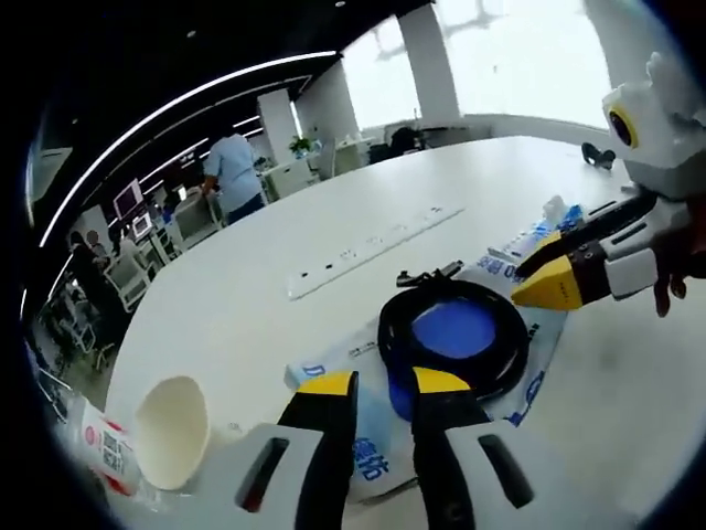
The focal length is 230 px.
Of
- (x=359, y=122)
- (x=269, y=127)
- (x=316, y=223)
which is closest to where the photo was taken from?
(x=316, y=223)

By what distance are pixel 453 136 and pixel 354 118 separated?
8.413 feet

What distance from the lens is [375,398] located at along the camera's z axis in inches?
5.30

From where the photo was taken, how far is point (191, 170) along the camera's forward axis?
6.460 ft

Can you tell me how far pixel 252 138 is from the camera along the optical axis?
14.433ft

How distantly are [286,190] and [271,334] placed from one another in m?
2.85

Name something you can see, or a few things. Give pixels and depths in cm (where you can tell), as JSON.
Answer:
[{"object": "paper cup", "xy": [171, 431]}, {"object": "blue-printed plastic bag", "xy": [375, 453], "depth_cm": 10.2}, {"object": "coiled black cable", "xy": [452, 335]}]

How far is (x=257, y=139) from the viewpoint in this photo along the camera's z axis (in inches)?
176.07

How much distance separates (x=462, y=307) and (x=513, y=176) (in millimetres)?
471

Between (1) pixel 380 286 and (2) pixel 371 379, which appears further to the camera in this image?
(1) pixel 380 286

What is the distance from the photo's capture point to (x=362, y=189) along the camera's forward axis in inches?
22.57

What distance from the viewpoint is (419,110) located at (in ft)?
8.28

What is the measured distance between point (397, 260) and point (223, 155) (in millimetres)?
1684

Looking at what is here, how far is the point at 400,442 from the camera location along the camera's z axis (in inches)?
4.24

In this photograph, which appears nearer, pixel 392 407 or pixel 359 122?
pixel 392 407

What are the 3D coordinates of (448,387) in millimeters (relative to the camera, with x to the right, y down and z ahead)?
(29, 47, 84)

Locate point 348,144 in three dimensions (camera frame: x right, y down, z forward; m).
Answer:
(-0.387, -1.730, 2.804)

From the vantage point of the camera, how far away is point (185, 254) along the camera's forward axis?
1.906ft
